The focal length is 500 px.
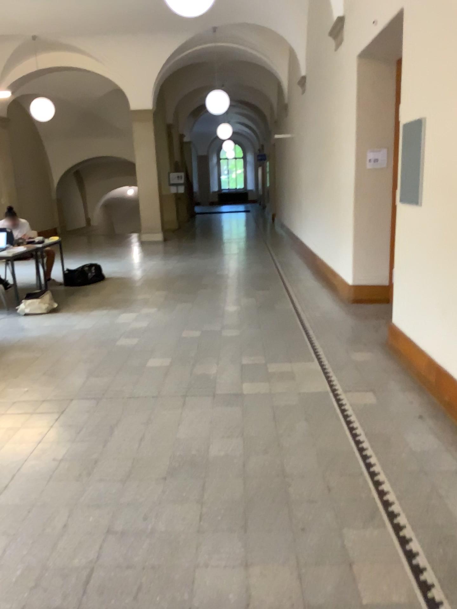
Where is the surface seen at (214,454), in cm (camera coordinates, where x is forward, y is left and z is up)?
(275, 7, -86)

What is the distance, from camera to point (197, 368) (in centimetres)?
402

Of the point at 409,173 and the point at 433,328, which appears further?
the point at 409,173

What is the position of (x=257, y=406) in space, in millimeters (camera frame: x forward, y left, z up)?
(3314, -196, -725)

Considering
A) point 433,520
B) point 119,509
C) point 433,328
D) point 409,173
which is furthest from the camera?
point 409,173

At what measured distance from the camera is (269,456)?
106 inches

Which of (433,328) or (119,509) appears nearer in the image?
(119,509)

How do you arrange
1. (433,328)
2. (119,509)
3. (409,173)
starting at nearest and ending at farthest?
1. (119,509)
2. (433,328)
3. (409,173)

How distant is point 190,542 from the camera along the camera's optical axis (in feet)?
6.83

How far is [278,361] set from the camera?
13.5 ft

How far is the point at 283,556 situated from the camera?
1986 mm

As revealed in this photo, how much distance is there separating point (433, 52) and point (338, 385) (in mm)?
2313

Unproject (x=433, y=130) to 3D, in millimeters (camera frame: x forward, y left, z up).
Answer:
(3307, -1364, 1108)

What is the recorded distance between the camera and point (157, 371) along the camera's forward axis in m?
4.00

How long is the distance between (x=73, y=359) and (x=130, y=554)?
2551 mm

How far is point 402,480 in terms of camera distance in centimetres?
244

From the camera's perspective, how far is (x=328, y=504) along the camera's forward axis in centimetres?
229

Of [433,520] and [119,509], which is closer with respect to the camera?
[433,520]

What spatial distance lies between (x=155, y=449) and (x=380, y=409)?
4.79 feet

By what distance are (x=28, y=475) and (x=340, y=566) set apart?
1.62 meters

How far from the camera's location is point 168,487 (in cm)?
245

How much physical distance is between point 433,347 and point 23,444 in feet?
8.86

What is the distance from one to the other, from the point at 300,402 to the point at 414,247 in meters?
1.44
